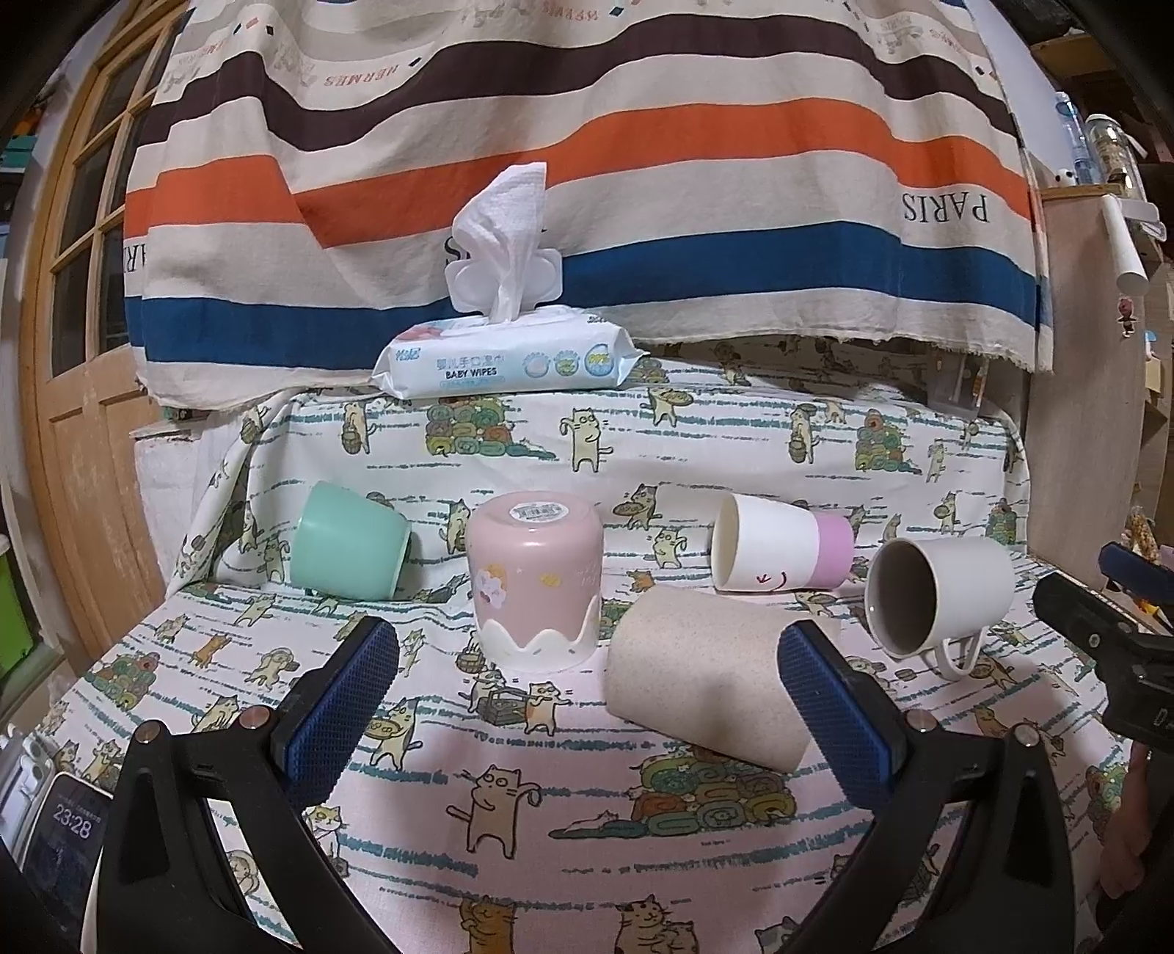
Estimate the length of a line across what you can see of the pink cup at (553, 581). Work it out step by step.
Physical size ~ 7.3 cm
Edge pixels: (472, 581), (600, 581)
Size in the image = 600 - 472 = 128 px
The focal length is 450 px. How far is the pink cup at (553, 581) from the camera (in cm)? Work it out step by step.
Depth = focal length * physical size / size in the image = 450 * 7.3 / 128 = 25.7 cm
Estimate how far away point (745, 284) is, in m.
0.382
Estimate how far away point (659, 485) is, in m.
0.373
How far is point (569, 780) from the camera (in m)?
0.178
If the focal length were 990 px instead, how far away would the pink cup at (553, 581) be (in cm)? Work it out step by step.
Depth = focal length * physical size / size in the image = 990 * 7.3 / 128 = 56.5 cm
